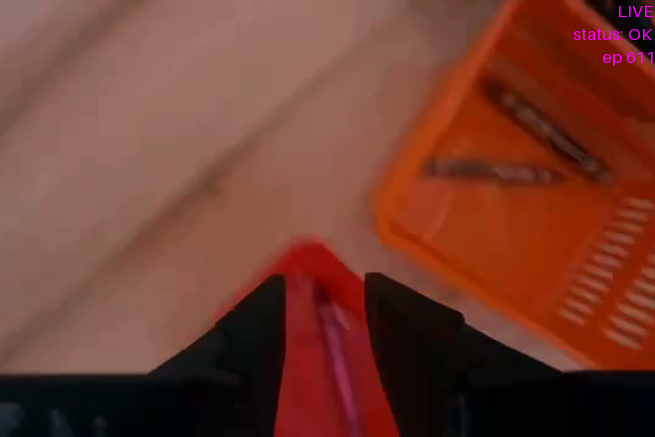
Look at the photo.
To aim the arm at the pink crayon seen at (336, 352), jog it 1.0 centimetres right and 6.9 centimetres down.
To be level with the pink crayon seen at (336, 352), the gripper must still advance 6.0 centimetres.
